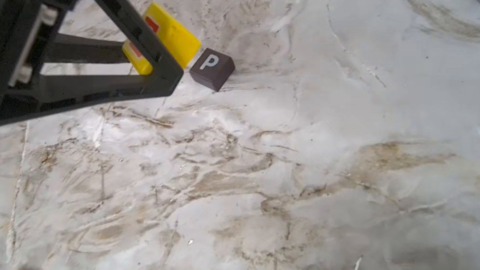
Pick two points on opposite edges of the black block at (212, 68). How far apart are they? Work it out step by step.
True span ≈ 3.3 cm
Endpoints: (201, 84), (223, 54)
Span in pixels = √((223 - 201)² + (84 - 54)²) = 37 px
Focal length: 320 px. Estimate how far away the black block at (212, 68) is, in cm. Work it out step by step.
Distance from the camera = focal length · true span / span in pixels = 320 · 3.3 / 37 = 28.5 cm
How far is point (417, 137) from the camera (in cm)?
21.9
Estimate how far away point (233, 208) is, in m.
0.24
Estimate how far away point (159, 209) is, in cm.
25.6
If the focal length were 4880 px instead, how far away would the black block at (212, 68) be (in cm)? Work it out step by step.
Distance from the camera = focal length · true span / span in pixels = 4880 · 3.3 / 37 = 435.2 cm
